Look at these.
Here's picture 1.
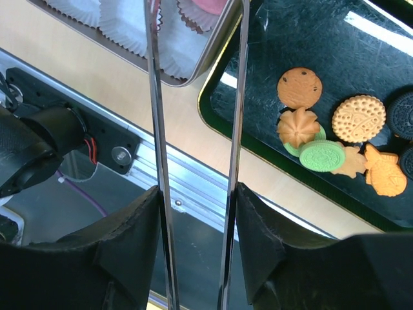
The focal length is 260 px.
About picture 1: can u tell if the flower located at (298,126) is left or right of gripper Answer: Right.
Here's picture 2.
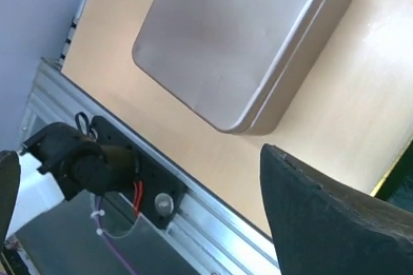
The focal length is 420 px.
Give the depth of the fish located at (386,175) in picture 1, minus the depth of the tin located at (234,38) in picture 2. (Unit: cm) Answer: -14.5 cm.
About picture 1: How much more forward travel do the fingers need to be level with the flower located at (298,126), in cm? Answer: 10.8 cm.
